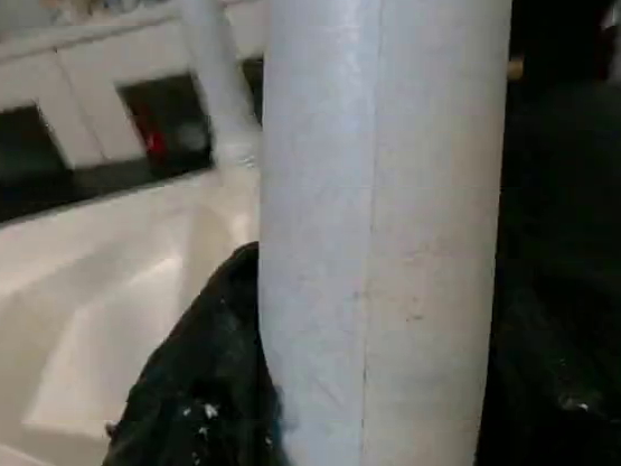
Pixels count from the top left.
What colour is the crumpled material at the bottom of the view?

Black

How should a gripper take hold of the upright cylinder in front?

Close slowly around its sides with a gentle, even grip, and check that it is free to move before pulling.

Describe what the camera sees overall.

A thick, pale upright cylinder with a seam and a few marks fills the middle of the view, with crumpled black material around its lower part. To the left is a whitish, basin-like surface, with a thinner pale post and white panels with dark openings behind it. The right side is mostly dark, and the background is blurry.

Of the spot at (245, 168) and the tube near (383, 178), which has the smaller depth?

The tube near (383, 178)

